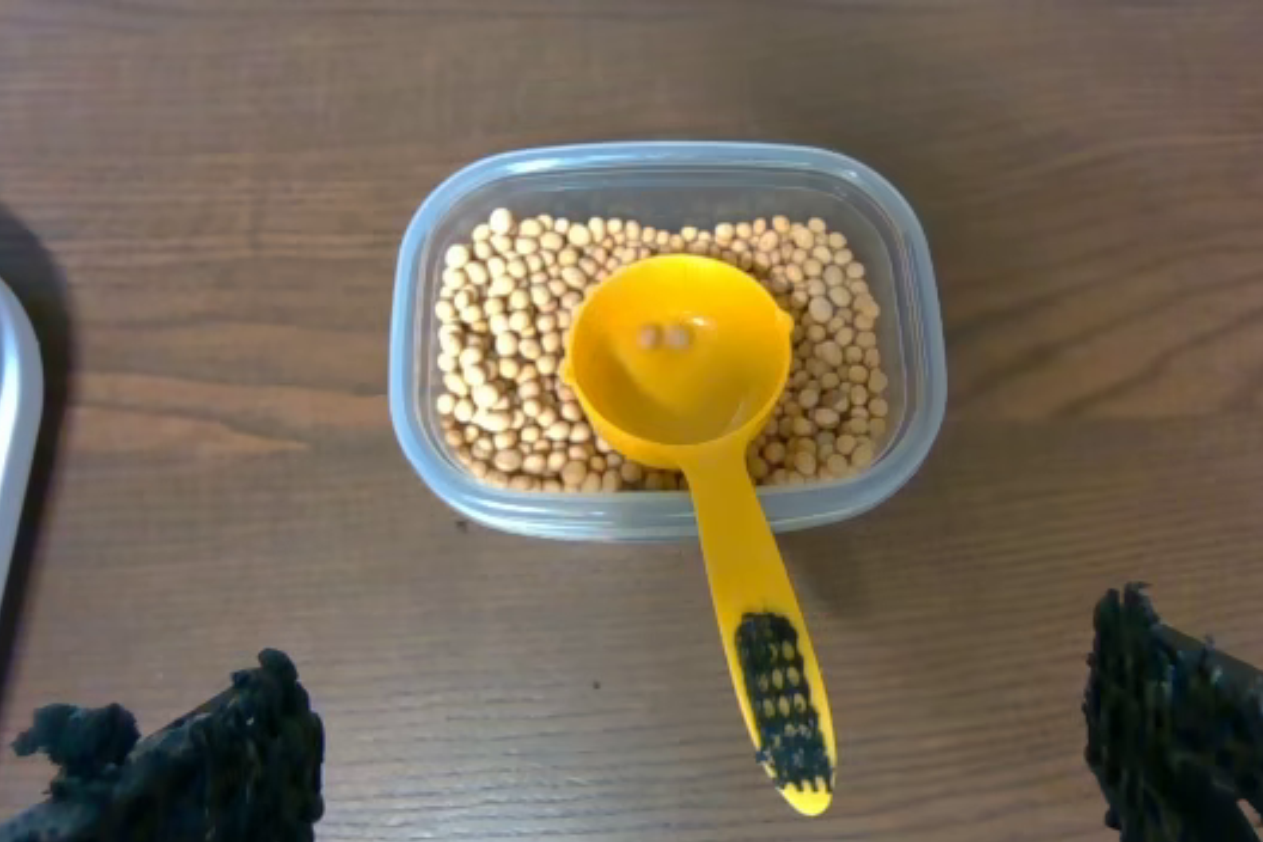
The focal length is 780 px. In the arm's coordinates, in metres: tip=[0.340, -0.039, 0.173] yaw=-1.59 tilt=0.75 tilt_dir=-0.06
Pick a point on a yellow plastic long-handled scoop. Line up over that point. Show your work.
Yellow plastic long-handled scoop: pixel (675, 369)
Spot straight below the gripper: (651, 690)
Offset right in the picture ≈ 0.005 m
Offset up in the picture ≈ 0.100 m
Picture right, in the arm's axes = (cos(yaw), sin(yaw)) = (cos(-1.59), sin(-1.59)) = (-0.019, -1.000)
Picture up, in the arm's axes = (-sin(yaw), cos(yaw)) = (1.000, -0.019)
Move = offset right · picture right + offset up · picture up = 0.005 · (-0.019, -1.000) + 0.100 · (1.000, -0.019) = (0.100, -0.007) m
New position = tip + move = (0.340, -0.039) + (0.100, -0.007) = (0.440, -0.046) m
Length of the move = √(0.100² + (-0.007)²) = 0.100 m
Lined up before moving (within 0.02 m)? 0.100 ≥ 0.02, so no
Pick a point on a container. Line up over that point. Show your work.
Container: pixel (670, 187)
Spot straight below the gripper: (651, 690)
Offset right in the picture ≈ 0.003 m
Offset up in the picture ≈ 0.154 m
Picture right, in the arm's axes = (cos(yaw), sin(yaw)) = (cos(-1.59), sin(-1.59)) = (-0.019, -1.000)
Picture up, in the arm's axes = (-sin(yaw), cos(yaw)) = (1.000, -0.019)
Move = offset right · picture right + offset up · picture up = 0.003 · (-0.019, -1.000) + 0.154 · (1.000, -0.019) = (0.154, -0.006) m
New position = tip + move = (0.340, -0.039) + (0.154, -0.006) = (0.494, -0.045) m
Length of the move = √(0.154² + (-0.006)²) = 0.154 m
Lined up before moving (within 0.02 m)? 0.154 ≥ 0.02, so no
